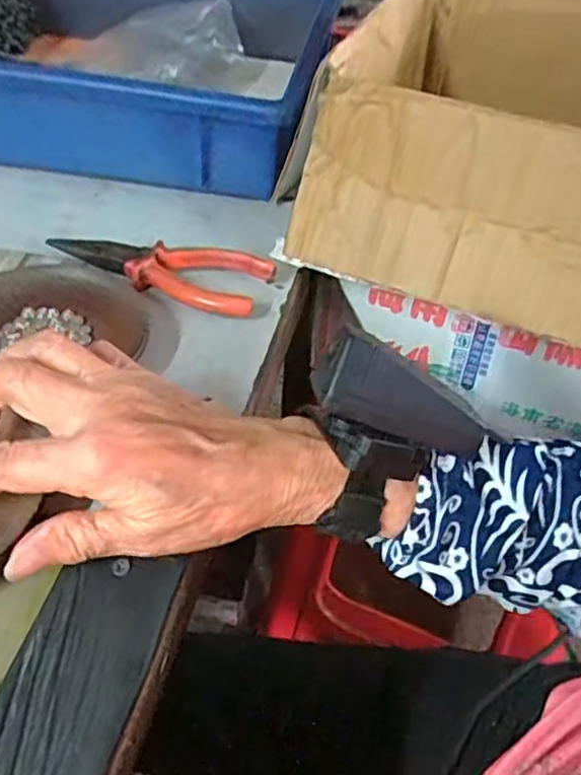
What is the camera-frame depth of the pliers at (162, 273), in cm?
43.3
